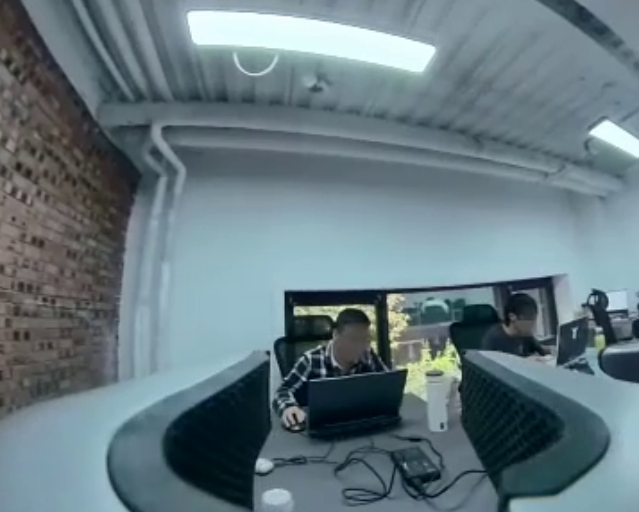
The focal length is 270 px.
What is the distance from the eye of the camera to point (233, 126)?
1677 millimetres

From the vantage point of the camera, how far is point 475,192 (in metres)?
2.71

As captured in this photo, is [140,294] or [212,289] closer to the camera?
[140,294]

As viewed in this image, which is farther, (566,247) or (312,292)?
(566,247)

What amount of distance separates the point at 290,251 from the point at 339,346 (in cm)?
118.1

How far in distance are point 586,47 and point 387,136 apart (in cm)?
152.6

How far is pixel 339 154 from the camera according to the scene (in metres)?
1.99

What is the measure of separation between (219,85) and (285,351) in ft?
6.89

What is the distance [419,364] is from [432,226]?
1379mm

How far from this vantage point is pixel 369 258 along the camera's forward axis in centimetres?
239.5

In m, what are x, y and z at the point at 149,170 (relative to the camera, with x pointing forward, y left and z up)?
(2.222, 1.560, 0.730)

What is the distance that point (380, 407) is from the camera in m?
0.92

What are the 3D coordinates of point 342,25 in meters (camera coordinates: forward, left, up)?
(0.908, -0.066, 0.975)

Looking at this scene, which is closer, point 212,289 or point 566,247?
point 212,289

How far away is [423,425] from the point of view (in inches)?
33.93

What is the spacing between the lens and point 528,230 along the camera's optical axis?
274.0 cm

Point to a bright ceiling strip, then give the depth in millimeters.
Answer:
[310, 42], 1004 millimeters

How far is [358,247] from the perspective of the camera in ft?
7.87
